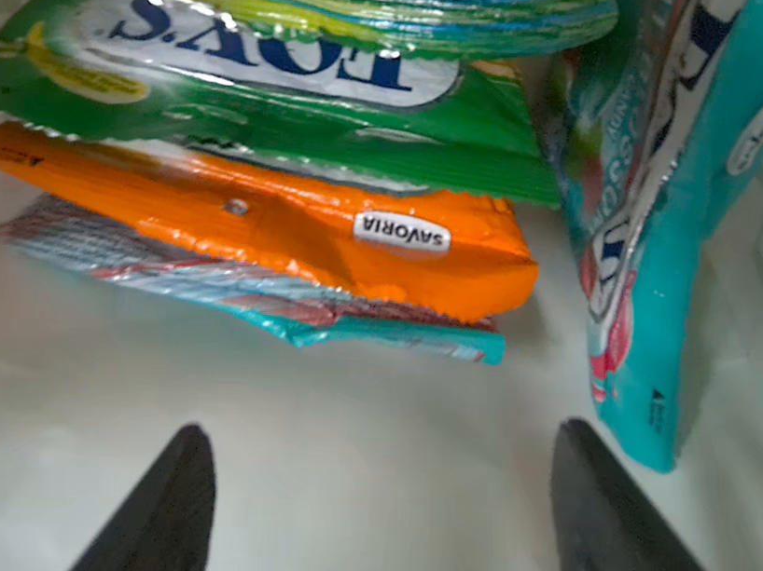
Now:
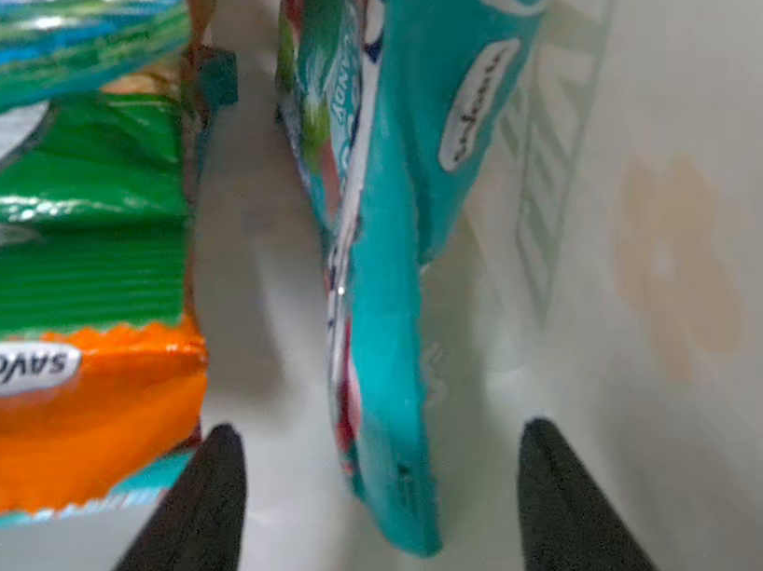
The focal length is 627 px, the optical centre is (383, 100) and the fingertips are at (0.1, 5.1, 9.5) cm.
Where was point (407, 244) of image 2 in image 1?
[695, 220]
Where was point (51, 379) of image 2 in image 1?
[434, 248]
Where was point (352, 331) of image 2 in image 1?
[635, 281]
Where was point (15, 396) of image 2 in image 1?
[414, 251]
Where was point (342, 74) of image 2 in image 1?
[621, 104]
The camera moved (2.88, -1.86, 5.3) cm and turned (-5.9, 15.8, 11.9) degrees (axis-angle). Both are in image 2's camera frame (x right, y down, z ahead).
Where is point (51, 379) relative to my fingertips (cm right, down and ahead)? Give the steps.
Same point in image 1: (434, 248)
Lens distortion: small
Corrected for the turn = (434, 248) rotated by (5.9, -15.8, -11.9) degrees = (284, 187)
Disparity in x = 284 - 51 = 233 px
Pixels from centre = 284 - 383 = -99 px
Depth = (focal length * move right - pixels from centre * move ahead) / disparity = (627 * 2.88 - (-99) * 5.3) / 233 = (1805.76 - (-524.7)) / 233 = 2330.46 / 233 = 10.0 cm
Right of the camera ≈ -5.3 cm
Down from the camera ≈ 4.2 cm
From the fingertips = (right, down, depth) - fingertips = (-5.3, 4.2, 10.0) - (0.1, 5.1, 9.5) = (-5.4, -0.9, 0.5) cm
Would the fingertips close on that exact spot? no
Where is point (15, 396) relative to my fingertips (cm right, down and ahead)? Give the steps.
Same point in image 1: (414, 251)
Lens distortion: small
Corrected for the turn = (414, 251) rotated by (5.9, -15.8, -11.9) degrees = (265, 195)
Disparity in x = 265 - 15 = 250 px
Pixels from centre = 265 - 383 = -118 px
Depth = (focal length * move right - pixels from centre * move ahead) / disparity = (627 * 2.88 - (-118) * 5.3) / 250 = (1805.76 - (-625.4)) / 250 = 2431.16 / 250 = 9.7 cm
Right of the camera ≈ -5.7 cm
Down from the camera ≈ 4.3 cm
From the fingertips = (right, down, depth) - fingertips = (-5.7, 4.3, 9.7) - (0.1, 5.1, 9.5) = (-5.8, -0.8, 0.2) cm
Would the fingertips close on that exact spot? no
